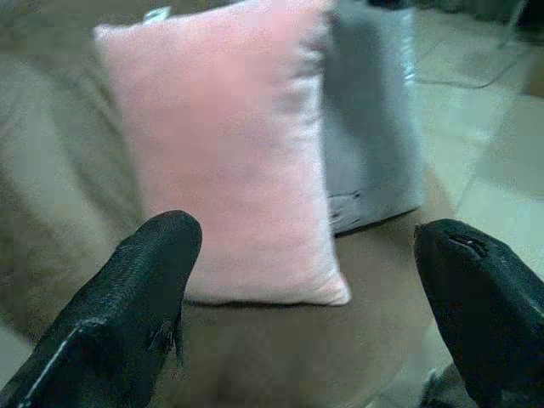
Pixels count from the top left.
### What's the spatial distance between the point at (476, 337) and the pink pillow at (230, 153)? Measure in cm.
32.9 centimetres

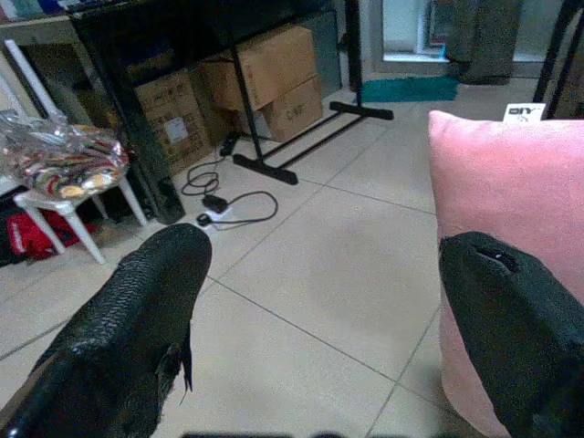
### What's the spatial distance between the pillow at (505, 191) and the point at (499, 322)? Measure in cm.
27.7 centimetres

